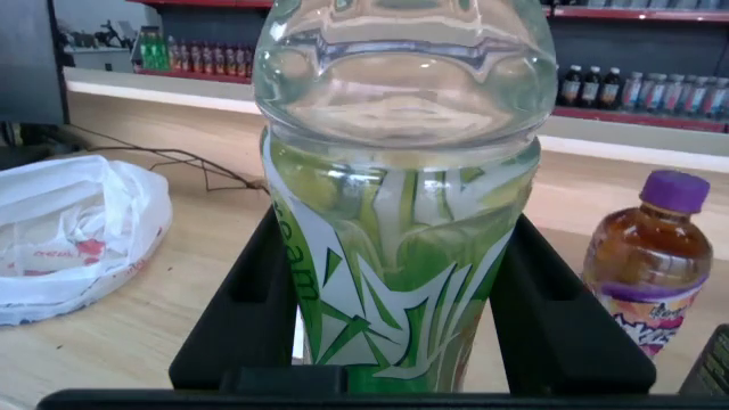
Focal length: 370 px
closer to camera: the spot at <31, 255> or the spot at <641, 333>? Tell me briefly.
The spot at <641, 333> is closer to the camera.
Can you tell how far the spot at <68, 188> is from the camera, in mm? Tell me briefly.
Looks like 567mm.
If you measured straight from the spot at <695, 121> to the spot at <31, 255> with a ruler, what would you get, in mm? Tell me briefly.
2051mm or so.
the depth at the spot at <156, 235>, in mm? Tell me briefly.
About 482mm from the camera.
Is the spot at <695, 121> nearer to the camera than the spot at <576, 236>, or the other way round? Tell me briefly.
Looks like the spot at <576, 236>.
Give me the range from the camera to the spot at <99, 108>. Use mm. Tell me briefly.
The depth is 822mm.
